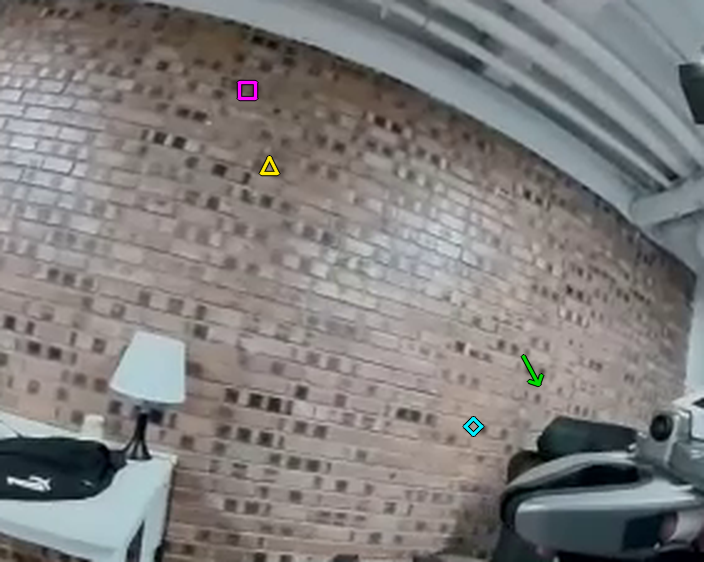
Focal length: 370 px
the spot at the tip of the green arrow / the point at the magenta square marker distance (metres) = 1.66
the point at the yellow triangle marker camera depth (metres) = 1.34
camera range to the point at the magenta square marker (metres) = 1.37
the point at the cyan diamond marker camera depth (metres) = 1.35
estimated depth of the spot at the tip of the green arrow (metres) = 1.48
